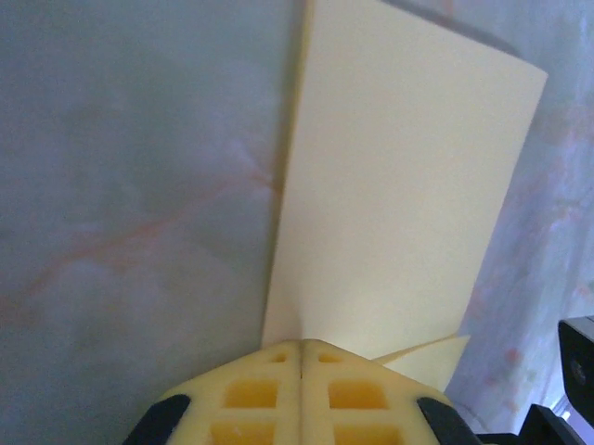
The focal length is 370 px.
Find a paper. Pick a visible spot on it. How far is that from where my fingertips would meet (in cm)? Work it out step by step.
Where the fingertips would meet: pixel (301, 336), depth ≈ 9.5 cm
Paper: pixel (413, 120), depth ≈ 9.8 cm
Ahead = object depth - fingertip depth = 9.8 - 9.5 = 0.3 cm
Right of the fingertips ≈ 3.0 cm
Down from the fingertips ≈ -5.7 cm
Total distance = sqrt(ahead^2 + right^2 + down^2) = sqrt(0.3^2 + 3.0^2 + (-5.7)^2) = 6.4 cm
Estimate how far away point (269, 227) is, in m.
0.077
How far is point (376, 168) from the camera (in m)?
0.094
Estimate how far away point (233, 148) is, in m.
0.066
